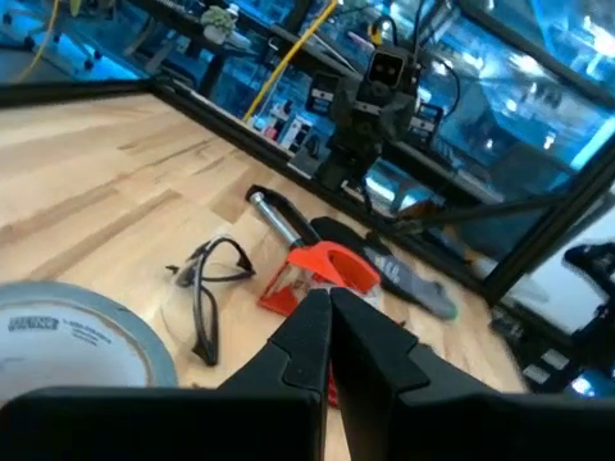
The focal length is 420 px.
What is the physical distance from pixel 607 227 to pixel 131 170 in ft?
6.853

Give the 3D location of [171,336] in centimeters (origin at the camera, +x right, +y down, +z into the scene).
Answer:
(-10.3, 8.0, 30.6)

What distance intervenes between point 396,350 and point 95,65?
374.9cm

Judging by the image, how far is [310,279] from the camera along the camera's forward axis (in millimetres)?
401

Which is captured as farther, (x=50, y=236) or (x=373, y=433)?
(x=50, y=236)

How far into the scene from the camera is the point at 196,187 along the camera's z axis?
0.527 meters

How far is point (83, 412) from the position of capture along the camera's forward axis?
1.31 inches

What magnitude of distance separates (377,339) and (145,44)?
3.181m

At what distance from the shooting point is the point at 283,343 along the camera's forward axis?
0.071 metres

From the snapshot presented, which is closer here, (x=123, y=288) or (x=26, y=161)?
(x=123, y=288)

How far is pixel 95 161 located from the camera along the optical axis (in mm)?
445

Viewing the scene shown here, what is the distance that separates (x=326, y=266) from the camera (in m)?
0.406

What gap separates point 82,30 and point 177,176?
3.332m

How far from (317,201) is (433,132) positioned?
0.823 feet

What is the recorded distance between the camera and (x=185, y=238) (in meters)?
0.420

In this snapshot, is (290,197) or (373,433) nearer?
(373,433)

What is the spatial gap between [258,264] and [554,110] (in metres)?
3.416

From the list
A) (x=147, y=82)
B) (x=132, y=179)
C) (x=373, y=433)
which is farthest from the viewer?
(x=147, y=82)

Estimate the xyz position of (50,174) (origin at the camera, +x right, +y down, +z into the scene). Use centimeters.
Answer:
(-24.7, -5.4, 38.1)

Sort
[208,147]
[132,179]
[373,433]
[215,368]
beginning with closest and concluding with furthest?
[373,433], [215,368], [132,179], [208,147]

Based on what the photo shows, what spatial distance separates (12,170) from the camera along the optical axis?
35.5cm

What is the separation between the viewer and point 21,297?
17.6 cm

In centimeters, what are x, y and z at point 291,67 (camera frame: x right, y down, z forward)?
(-4.5, -43.8, 111.5)
